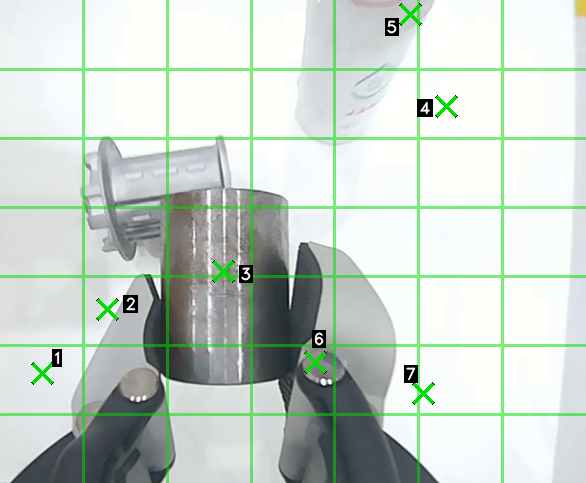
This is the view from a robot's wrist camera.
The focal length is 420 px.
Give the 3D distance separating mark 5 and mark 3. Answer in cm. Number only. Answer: 9.4
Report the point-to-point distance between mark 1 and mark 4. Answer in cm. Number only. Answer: 26.2
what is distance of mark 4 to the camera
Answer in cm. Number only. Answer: 23.0
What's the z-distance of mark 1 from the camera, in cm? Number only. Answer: 21.3
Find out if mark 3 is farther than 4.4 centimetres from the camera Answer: yes
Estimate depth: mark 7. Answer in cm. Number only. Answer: 21.9
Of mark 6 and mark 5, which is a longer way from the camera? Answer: mark 5
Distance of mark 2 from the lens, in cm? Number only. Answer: 21.7
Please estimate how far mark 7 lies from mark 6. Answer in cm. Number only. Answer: 15.6
